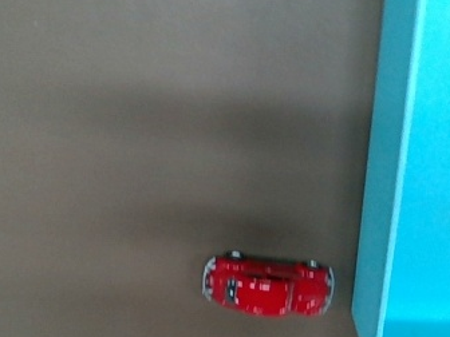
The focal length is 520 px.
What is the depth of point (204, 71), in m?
0.42
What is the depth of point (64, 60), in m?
0.42
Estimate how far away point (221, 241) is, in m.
0.46
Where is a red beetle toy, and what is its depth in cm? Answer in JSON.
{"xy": [257, 286], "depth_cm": 43.2}
